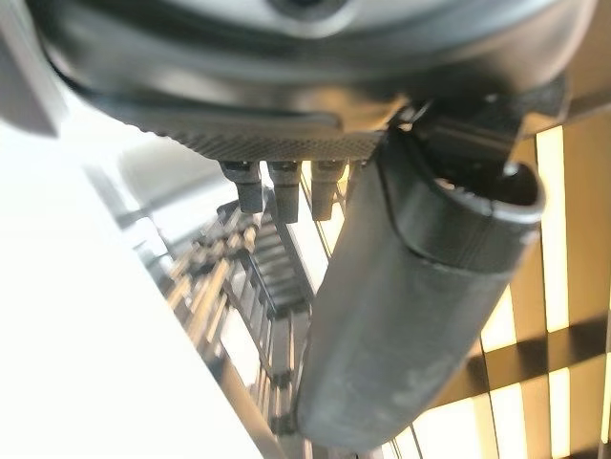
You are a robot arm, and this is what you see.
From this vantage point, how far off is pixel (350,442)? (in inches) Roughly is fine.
3
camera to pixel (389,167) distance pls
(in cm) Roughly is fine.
5
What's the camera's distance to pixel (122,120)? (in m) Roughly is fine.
0.06
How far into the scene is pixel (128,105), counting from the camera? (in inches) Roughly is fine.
2
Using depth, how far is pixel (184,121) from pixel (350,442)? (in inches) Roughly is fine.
4
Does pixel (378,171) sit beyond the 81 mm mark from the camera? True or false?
false
